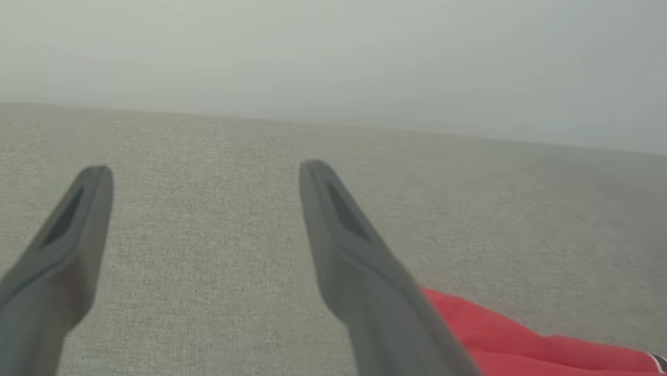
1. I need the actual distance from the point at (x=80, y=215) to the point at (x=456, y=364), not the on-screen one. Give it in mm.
62
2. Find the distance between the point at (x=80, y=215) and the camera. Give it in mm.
77
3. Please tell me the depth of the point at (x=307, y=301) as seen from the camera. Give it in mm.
301
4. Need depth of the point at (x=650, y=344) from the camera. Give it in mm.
338
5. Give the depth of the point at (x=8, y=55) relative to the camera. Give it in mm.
585
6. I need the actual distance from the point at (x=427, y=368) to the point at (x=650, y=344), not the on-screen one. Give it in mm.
330
